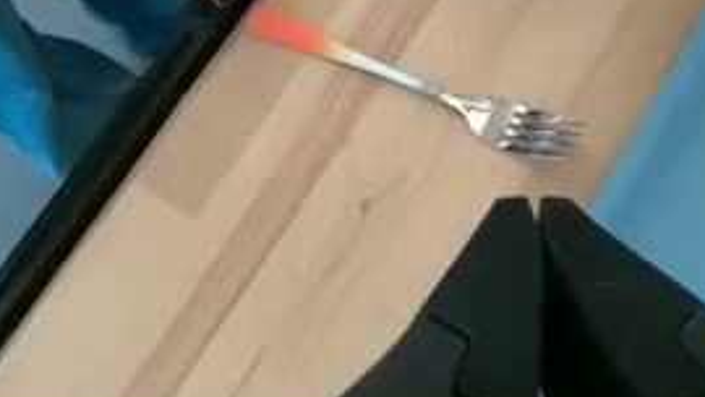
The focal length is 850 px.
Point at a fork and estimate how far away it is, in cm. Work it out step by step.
Pixel: (520, 129)
Edge pixels: (248, 25), (573, 148)
Span in the image = sqrt((573 - 248)^2 + (148 - 25)^2) = 347 px
Physical span ≈ 19.5 cm
Distance from the camera = focal length * physical span / span in the image = 850 * 19.5 / 347 = 47.8 cm
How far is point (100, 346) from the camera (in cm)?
43.0
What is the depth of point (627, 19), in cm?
46.3
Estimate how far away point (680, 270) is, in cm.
41.1
